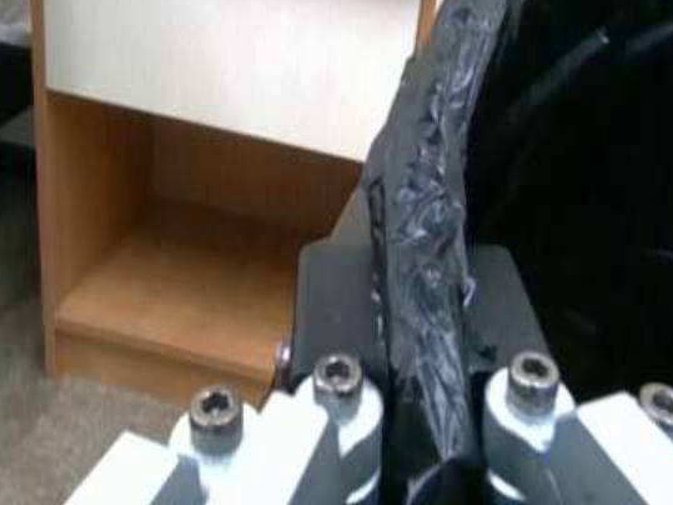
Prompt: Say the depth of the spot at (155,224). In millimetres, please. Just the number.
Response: 913

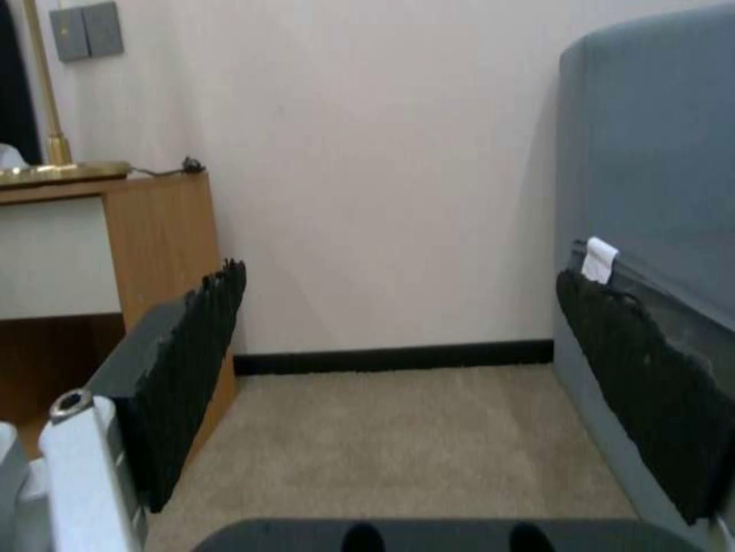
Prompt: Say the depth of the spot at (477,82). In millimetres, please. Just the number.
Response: 880

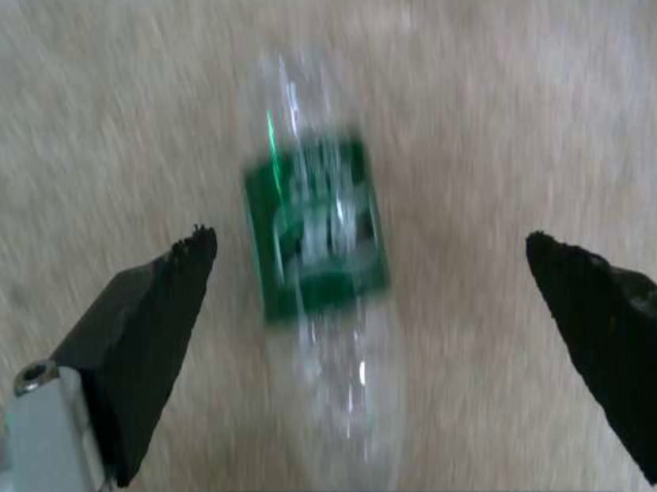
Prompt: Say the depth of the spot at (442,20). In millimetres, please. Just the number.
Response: 286

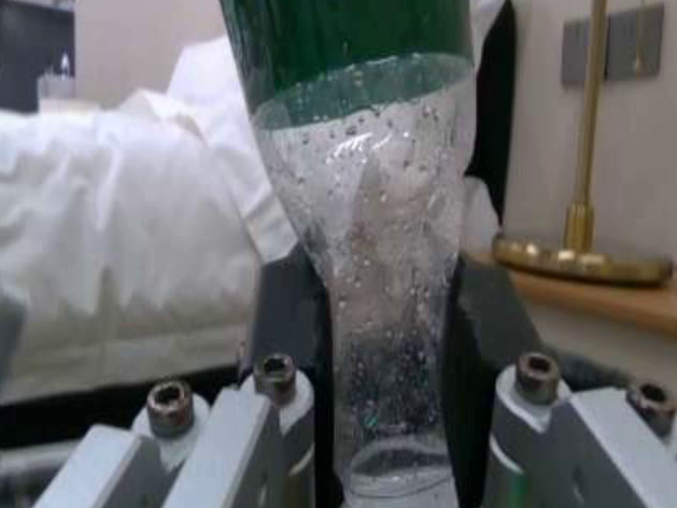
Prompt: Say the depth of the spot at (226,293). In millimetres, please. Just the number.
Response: 656

